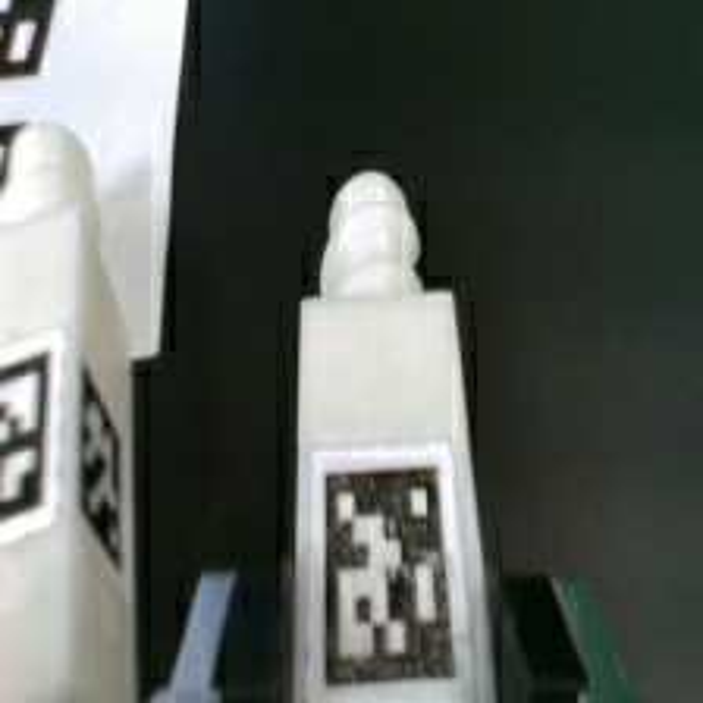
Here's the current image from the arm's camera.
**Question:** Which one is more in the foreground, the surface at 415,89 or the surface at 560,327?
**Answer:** The surface at 560,327.

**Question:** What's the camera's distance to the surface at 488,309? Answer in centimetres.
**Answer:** 13.5 centimeters.

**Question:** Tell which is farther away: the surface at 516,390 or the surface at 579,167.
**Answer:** The surface at 579,167.

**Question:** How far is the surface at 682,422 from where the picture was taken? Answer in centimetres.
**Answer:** 12.3 centimeters.

